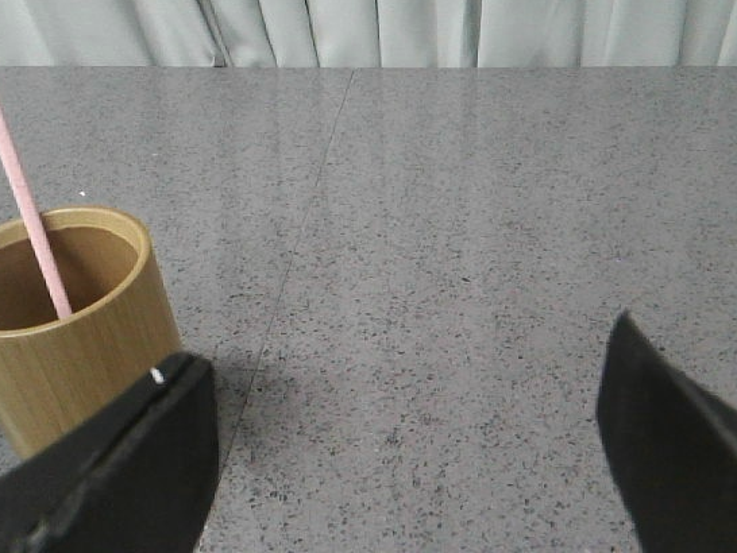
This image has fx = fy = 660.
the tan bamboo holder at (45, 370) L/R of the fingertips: left
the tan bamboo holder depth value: 249 mm
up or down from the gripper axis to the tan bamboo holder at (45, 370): down
